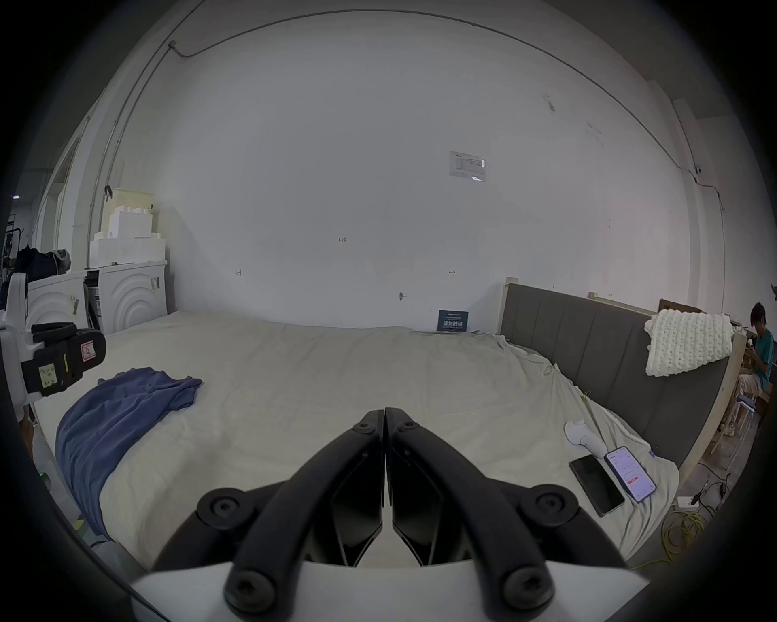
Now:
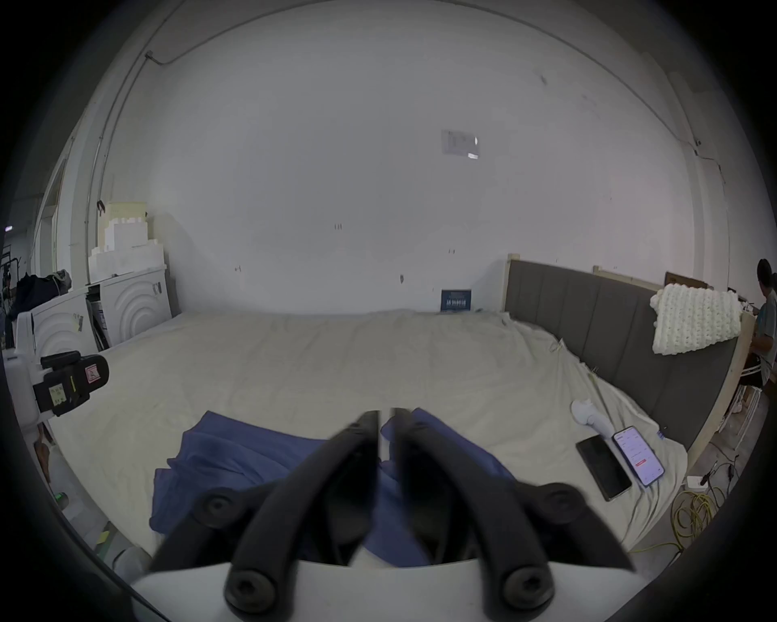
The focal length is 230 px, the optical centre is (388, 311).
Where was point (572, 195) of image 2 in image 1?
[571, 223]
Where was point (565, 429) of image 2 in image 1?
[559, 449]
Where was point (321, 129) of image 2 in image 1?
[334, 141]
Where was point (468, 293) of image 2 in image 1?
[465, 315]
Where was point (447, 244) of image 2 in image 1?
[447, 265]
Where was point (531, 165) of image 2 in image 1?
[534, 191]
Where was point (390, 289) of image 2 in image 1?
[388, 306]
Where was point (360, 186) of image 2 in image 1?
[367, 202]
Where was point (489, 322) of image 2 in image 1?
[485, 344]
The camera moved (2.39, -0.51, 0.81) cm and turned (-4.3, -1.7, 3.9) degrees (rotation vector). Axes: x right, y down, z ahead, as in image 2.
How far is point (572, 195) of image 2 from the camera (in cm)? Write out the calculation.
In image 1: (571, 223)
Lens distortion: too large to triangulate
Depth by eye ≈ 107.4 cm
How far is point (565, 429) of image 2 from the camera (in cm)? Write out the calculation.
In image 1: (559, 449)
Lens distortion: too large to triangulate
Depth by eye ≈ 35.7 cm
